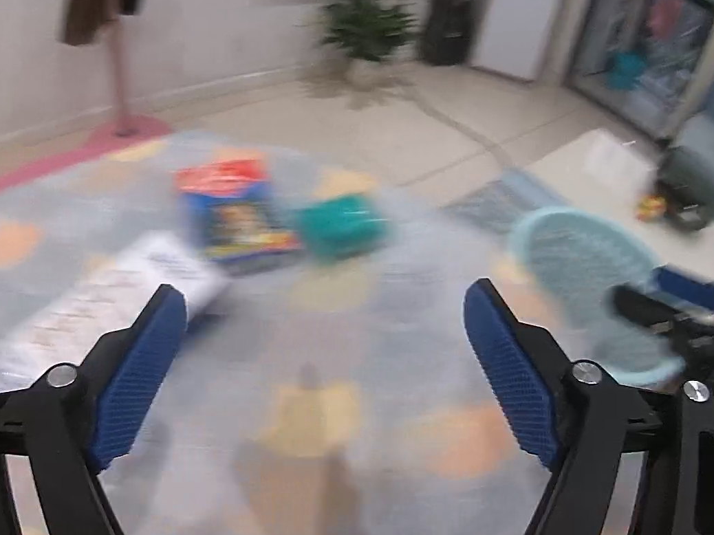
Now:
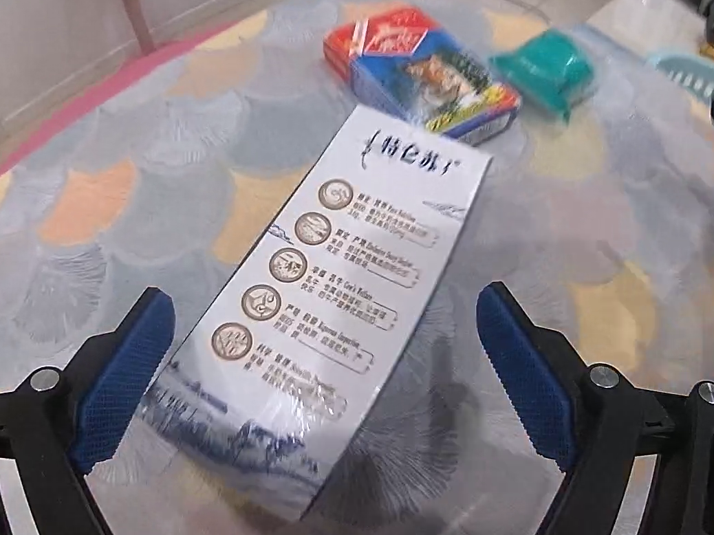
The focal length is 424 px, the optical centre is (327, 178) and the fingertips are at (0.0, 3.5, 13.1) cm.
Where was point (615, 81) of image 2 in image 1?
[414, 240]
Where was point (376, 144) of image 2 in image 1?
[156, 255]
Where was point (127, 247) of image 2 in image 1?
[24, 278]
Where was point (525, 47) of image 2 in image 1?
[330, 204]
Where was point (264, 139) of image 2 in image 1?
[119, 233]
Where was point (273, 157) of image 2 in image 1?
[116, 247]
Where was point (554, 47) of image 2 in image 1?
[351, 208]
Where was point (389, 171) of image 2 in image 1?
[154, 274]
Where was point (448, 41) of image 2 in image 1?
[262, 191]
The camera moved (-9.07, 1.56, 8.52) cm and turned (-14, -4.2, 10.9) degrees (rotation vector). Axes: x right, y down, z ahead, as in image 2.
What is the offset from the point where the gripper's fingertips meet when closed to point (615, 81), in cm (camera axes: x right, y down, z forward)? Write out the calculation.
Match in image 1: (414, 240)
Lens distortion: too large to triangulate
Depth ≈ 21.1 cm
Right of the camera ≈ 17.7 cm
Down from the camera ≈ -6.0 cm
Offset = (right, down, depth) − fingertips = (17.7, -6.0, 21.1) − (0.0, 3.5, 13.1) = (17.7, -9.5, 8.0) cm
Between the fingers? no
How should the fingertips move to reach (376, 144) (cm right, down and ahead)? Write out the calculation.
Match in image 1: (156, 255)
Lens distortion: too large to triangulate
Depth ≈ 14.2 cm
Right of the camera = (x − centre x) × depth ÷ focal length = (376 − 327) × 14.2 ÷ 424 = 1.6 cm
Down from the camera = (y − centre y) × depth ÷ focal length = (144 − 178) × 14.2 ÷ 424 = -1.1 cm
Offset = (right, down, depth) − fingertips = (1.6, -1.1, 14.2) − (0.0, 3.5, 13.1) = (1.6, -4.6, 1.1) cm
Between the fingers? no
